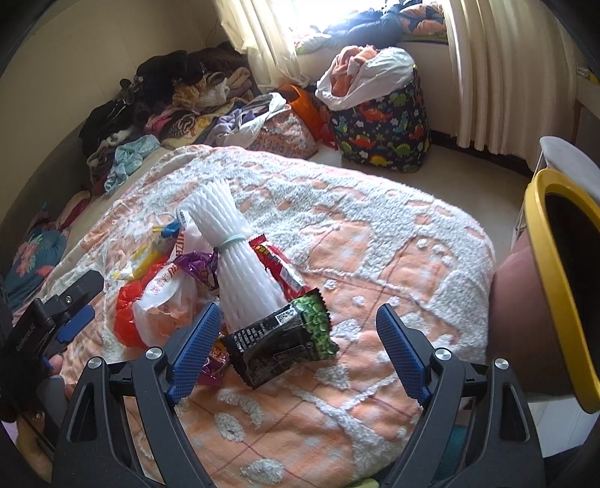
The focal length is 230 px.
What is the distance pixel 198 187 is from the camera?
37.7cm

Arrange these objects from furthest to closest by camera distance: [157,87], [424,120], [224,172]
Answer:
[157,87], [424,120], [224,172]

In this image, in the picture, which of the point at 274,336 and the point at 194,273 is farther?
the point at 194,273

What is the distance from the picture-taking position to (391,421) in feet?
0.376

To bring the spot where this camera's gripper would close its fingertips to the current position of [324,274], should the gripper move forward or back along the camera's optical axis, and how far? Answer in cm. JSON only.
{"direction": "forward", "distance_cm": 7.2}

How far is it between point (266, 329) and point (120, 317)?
0.156 m

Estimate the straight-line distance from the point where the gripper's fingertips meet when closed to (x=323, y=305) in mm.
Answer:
30

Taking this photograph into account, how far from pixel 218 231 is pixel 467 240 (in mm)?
240

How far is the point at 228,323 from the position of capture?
0.161 m

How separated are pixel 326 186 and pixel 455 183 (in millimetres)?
990

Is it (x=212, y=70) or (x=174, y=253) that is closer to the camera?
(x=174, y=253)

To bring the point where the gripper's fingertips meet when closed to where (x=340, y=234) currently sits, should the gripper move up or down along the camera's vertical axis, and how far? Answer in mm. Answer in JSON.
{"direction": "up", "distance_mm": 49}

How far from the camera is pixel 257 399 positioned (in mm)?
137

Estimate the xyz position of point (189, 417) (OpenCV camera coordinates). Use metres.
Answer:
(-0.088, 0.139, 0.133)

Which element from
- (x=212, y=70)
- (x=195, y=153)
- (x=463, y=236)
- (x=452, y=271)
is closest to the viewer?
(x=452, y=271)

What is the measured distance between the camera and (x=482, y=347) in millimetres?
144

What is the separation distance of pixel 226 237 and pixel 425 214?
0.197 metres

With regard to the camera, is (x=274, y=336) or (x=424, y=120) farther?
(x=424, y=120)

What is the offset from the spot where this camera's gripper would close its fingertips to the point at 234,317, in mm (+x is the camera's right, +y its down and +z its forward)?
(-48, 15, 29)

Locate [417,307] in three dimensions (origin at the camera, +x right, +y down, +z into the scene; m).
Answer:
(0.093, 0.048, 0.160)

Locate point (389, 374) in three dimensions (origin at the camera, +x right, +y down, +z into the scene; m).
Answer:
(0.064, 0.090, 0.135)

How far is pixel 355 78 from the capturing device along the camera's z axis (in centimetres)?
77.1

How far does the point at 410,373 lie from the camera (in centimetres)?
7.2

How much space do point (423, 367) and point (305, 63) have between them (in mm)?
1791

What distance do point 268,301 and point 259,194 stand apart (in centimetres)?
18.1

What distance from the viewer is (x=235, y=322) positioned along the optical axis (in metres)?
0.157

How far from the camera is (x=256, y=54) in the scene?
4.006ft
